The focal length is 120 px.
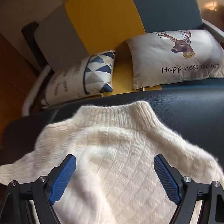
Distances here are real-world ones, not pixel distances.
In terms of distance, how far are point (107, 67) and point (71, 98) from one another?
0.778 ft

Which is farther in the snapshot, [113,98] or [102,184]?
[113,98]

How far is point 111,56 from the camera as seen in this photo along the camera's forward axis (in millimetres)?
598

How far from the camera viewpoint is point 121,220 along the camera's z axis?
0.11 m

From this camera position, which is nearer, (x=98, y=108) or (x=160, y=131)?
(x=160, y=131)

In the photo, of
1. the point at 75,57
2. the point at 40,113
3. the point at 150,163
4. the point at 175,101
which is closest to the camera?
the point at 150,163

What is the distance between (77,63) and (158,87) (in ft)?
1.46

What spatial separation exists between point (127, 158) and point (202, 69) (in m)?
0.46

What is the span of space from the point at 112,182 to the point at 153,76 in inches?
16.01

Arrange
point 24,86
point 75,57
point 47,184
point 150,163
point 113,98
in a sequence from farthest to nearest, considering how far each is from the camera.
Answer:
1. point 24,86
2. point 75,57
3. point 113,98
4. point 150,163
5. point 47,184

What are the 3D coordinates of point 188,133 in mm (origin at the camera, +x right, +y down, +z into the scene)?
(123, 31, 153)

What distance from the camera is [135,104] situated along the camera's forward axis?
191 mm

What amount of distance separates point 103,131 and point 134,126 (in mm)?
53

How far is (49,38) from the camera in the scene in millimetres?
602

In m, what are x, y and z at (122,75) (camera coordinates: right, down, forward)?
(0.051, -0.177, 0.538)

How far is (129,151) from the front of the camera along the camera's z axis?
6.59 inches

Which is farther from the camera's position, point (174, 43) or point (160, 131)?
point (174, 43)

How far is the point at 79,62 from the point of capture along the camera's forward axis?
58.6cm

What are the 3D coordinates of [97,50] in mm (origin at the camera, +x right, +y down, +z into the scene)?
(-94, -393, 650)

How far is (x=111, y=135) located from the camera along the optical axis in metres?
0.19

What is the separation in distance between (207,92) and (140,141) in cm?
17.3

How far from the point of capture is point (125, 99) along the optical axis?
23.9cm

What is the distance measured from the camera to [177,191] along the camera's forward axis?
56 mm
